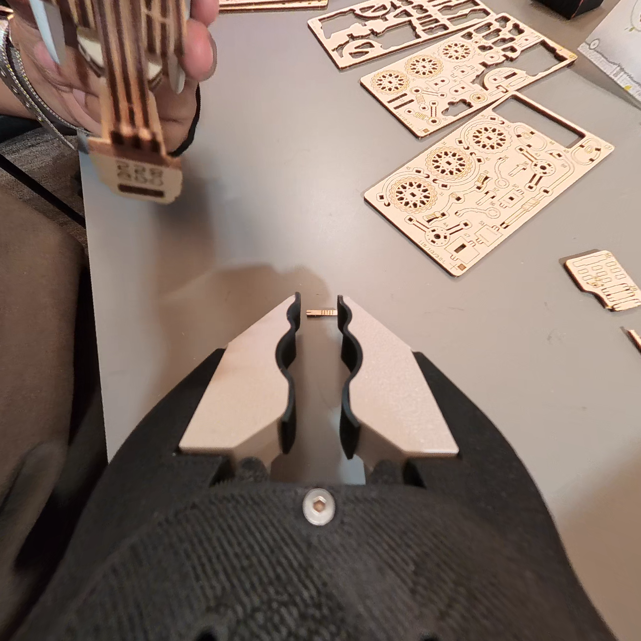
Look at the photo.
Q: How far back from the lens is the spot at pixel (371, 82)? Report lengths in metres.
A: 0.241
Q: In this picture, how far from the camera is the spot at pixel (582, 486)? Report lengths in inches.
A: 5.1
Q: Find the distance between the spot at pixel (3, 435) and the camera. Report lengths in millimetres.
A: 132
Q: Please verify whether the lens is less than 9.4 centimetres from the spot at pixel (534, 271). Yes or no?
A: no
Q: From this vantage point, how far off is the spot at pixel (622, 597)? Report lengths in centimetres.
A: 11.6
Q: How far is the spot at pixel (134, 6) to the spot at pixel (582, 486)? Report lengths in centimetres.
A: 23.9
